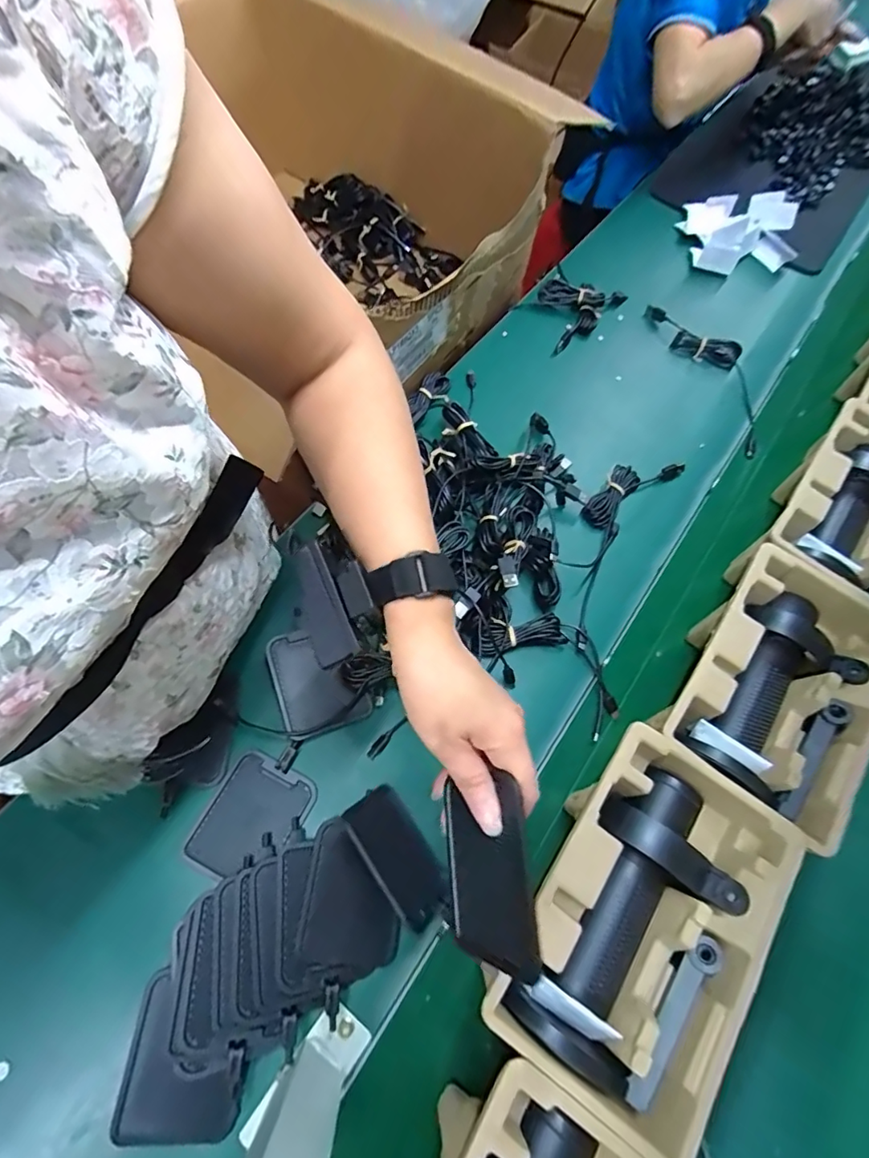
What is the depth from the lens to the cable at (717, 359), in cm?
69.4
